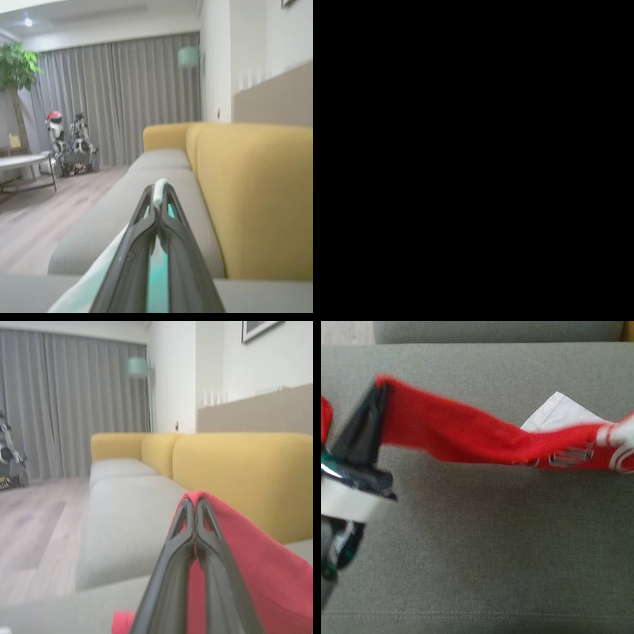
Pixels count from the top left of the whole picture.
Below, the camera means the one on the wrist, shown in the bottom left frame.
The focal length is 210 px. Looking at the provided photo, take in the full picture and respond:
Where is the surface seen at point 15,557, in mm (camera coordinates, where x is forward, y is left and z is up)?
(1314, 797, -461)

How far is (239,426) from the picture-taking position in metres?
1.317

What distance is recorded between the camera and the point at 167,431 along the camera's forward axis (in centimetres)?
284.2

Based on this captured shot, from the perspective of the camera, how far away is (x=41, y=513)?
2.026m

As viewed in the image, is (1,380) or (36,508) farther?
(1,380)

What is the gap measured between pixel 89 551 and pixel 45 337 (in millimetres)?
3716

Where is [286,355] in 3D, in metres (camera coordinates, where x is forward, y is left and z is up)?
(1.213, -0.798, 0.767)

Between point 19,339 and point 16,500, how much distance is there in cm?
233.8

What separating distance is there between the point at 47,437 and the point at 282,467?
3574 mm

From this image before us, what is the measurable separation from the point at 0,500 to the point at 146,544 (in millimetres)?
2396

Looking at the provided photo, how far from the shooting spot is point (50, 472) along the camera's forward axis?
3.613 metres

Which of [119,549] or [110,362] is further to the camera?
[110,362]

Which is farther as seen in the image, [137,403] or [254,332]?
[137,403]

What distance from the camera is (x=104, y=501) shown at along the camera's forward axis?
1.080 metres

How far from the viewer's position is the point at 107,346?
11.557ft

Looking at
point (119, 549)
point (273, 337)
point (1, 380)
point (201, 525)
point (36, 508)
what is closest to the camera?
point (201, 525)

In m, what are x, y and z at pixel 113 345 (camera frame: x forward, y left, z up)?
(3.543, 0.653, 2.082)

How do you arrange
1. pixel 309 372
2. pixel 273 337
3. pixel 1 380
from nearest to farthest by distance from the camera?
pixel 309 372 < pixel 273 337 < pixel 1 380

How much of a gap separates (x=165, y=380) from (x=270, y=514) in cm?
250.2

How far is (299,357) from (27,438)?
140.46 inches

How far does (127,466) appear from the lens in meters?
2.196

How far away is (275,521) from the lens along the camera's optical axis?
2.202 ft

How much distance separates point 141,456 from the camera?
287.6 centimetres
